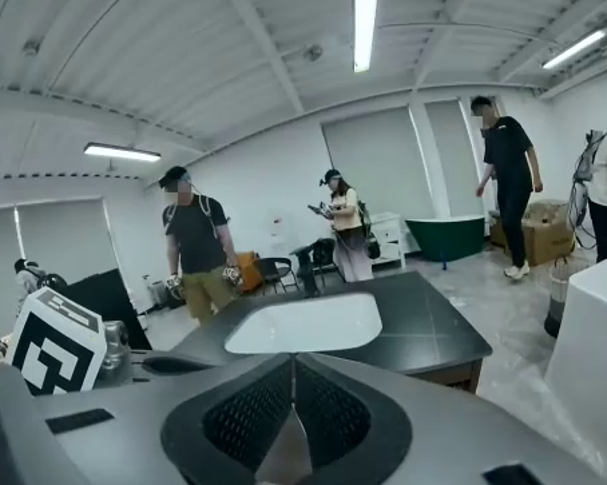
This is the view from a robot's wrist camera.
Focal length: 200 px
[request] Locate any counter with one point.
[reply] (409,324)
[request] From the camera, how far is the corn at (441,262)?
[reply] No corn in view, so I can't say.
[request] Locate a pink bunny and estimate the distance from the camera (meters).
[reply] No pink bunny in view, so I can't say.
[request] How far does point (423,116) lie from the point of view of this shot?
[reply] about 2.86 m
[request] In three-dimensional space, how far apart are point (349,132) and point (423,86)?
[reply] about 1.48 m
